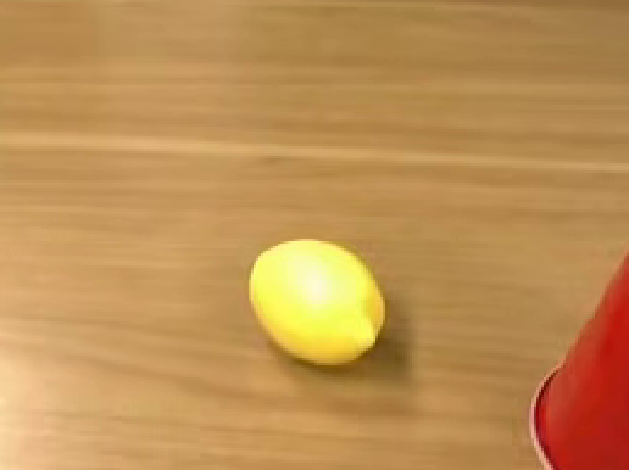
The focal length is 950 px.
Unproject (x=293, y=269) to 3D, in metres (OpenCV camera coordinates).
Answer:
(-0.010, 0.015, 0.409)

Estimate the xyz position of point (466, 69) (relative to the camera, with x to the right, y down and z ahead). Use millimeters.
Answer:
(94, -105, 614)

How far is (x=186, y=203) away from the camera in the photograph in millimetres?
505

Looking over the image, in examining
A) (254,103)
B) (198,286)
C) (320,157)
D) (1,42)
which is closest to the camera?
(198,286)

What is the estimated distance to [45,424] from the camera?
394mm

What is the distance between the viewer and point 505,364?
0.436 meters

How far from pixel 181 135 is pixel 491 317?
0.209 metres

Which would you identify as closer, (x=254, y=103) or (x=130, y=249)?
(x=130, y=249)

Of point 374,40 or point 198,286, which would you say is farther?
point 374,40

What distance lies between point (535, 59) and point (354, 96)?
4.90 inches

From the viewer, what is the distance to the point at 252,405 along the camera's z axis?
41.0 centimetres

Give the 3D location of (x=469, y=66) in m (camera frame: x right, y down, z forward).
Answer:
(0.096, -0.107, 0.617)

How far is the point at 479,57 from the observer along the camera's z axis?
24.60 inches

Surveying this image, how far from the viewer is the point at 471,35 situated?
646 mm

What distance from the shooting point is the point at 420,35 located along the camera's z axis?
25.34 inches

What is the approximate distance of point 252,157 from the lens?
538 mm

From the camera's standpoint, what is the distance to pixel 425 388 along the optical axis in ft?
1.385

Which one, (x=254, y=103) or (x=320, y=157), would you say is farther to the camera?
(x=254, y=103)

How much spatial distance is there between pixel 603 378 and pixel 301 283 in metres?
0.122

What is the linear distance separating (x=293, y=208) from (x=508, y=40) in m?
0.224

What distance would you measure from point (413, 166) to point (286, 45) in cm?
14.5

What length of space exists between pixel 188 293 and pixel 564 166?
22.6 cm

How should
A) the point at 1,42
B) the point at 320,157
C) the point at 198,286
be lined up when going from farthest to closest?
the point at 1,42 > the point at 320,157 > the point at 198,286
